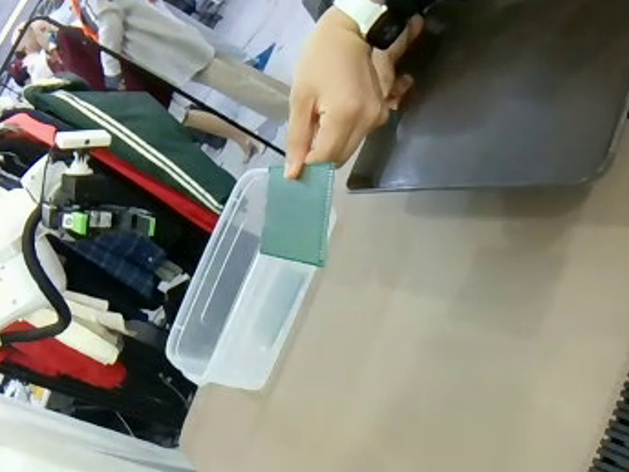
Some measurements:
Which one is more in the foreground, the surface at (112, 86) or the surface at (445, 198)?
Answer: the surface at (445, 198)
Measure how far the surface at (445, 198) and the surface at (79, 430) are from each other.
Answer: 199.5 cm
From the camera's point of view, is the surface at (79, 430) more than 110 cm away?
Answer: yes
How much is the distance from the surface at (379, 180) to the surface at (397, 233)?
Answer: 8.6 cm
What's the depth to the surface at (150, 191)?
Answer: 198.4 cm
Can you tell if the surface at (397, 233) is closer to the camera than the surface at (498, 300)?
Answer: no
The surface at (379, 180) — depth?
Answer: 78.2 cm
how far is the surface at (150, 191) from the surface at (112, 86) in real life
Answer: 154.4 cm
